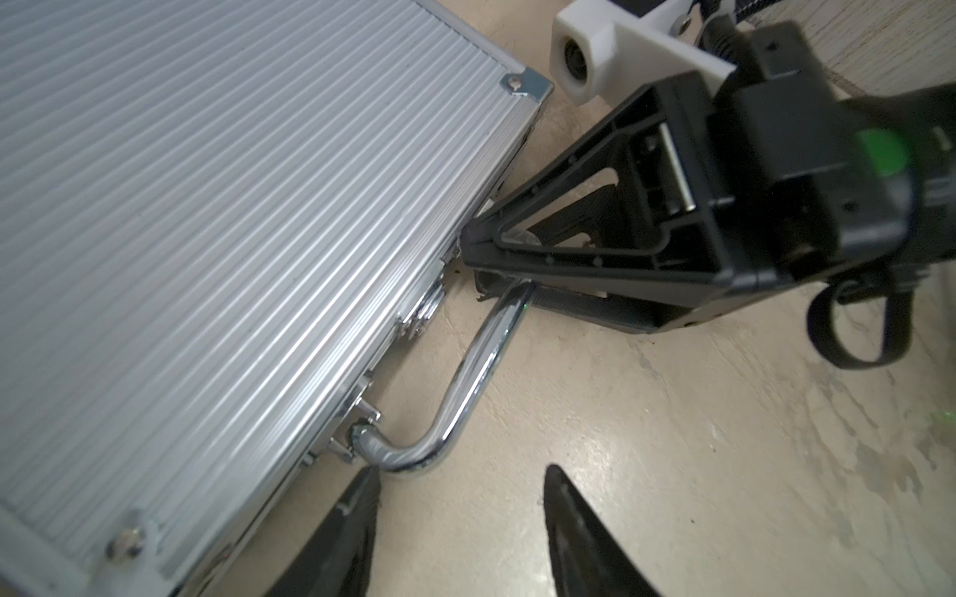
Query: left or right of the jaws: the ribbed silver case at <254, 158>
Result: left
Query: What forward advance puts the fingertips level with the ribbed silver case at <254, 158>? I need it in centimeters.
Result: 6.4
Query: How much higher or lower than the tool line is the ribbed silver case at <254, 158>, as seen by the wrist camera? I need it in centimeters.
Result: up: 7.4
